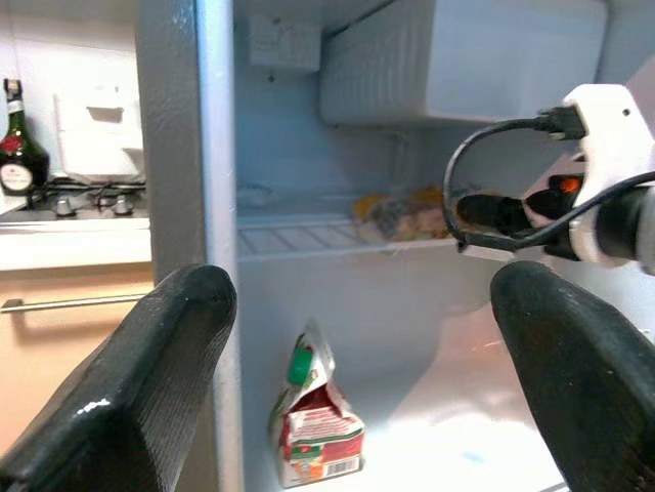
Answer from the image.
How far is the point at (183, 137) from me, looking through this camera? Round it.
0.18 metres

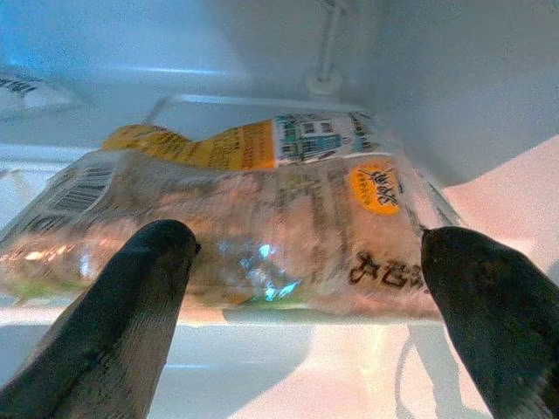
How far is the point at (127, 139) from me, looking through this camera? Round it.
0.16 metres

